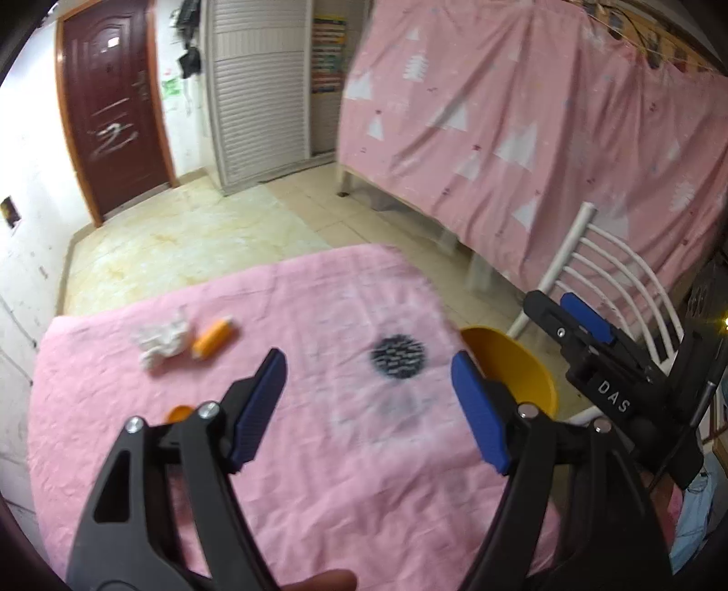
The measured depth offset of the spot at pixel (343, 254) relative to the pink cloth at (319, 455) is 0.158 m.
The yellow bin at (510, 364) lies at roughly 0.439 m from the camera.
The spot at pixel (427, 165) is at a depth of 1.289 m.
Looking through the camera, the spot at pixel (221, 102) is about 1.348 m away.
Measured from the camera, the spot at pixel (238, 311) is 0.283 m away.
